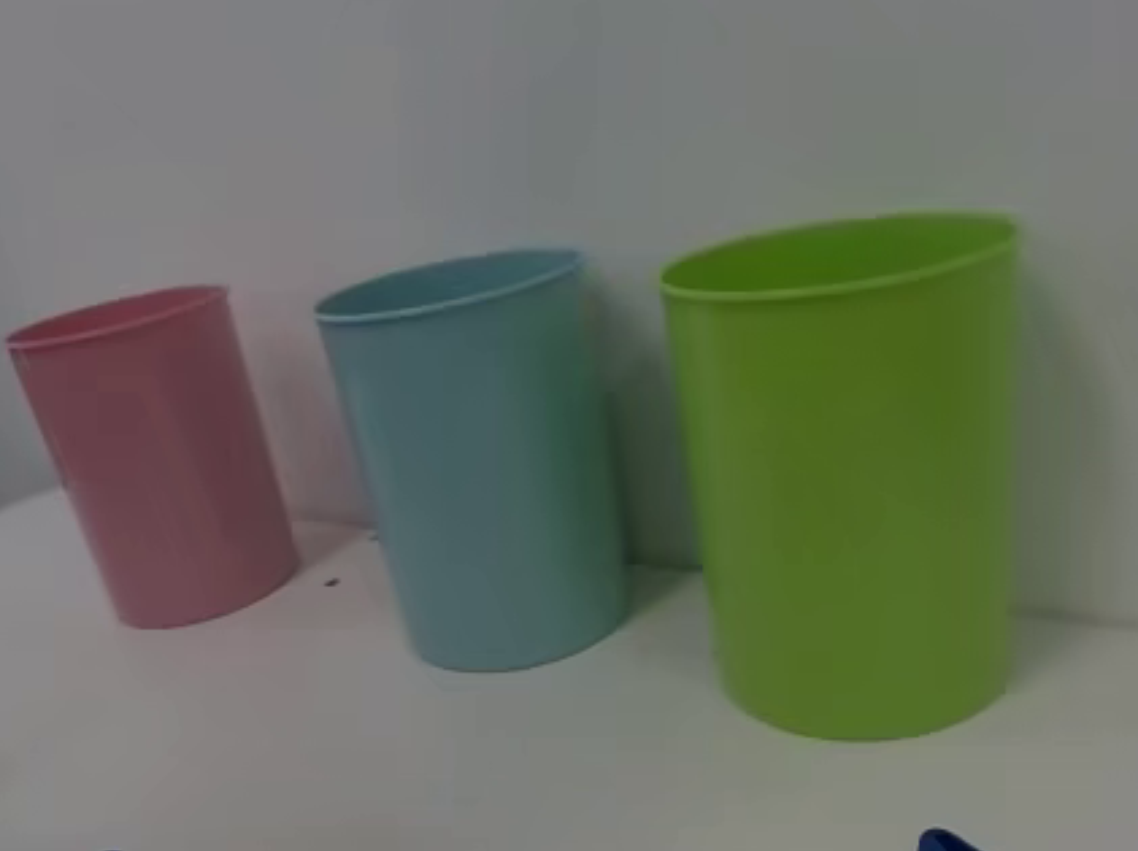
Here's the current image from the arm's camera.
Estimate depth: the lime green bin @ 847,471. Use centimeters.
around 43.3 cm
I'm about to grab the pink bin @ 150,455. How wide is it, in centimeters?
around 14.2 cm
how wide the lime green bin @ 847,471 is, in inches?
around 5.4 in
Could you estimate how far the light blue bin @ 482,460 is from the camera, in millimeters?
around 561 mm
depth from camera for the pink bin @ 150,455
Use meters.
around 0.702 m
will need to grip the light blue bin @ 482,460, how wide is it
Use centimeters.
around 14.3 cm
